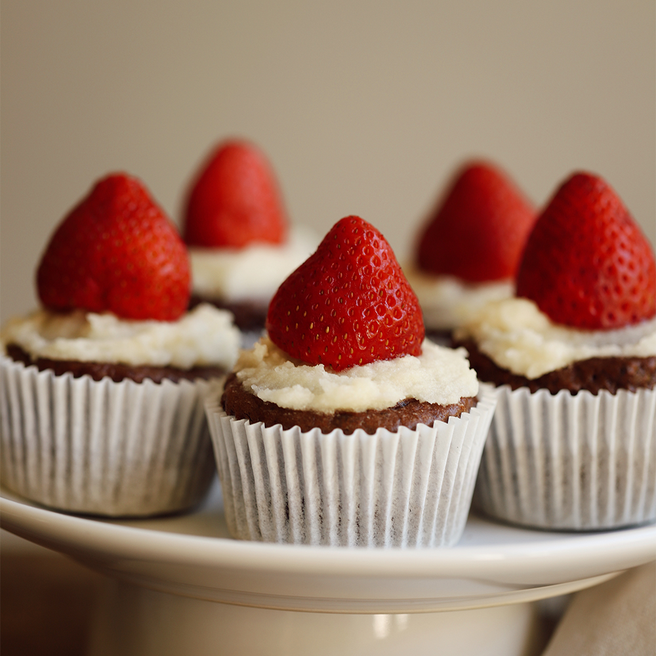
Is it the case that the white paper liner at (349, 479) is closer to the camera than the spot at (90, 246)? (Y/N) Y
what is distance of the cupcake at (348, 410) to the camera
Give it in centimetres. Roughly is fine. Looks like 30 cm.
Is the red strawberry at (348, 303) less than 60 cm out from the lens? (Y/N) Y
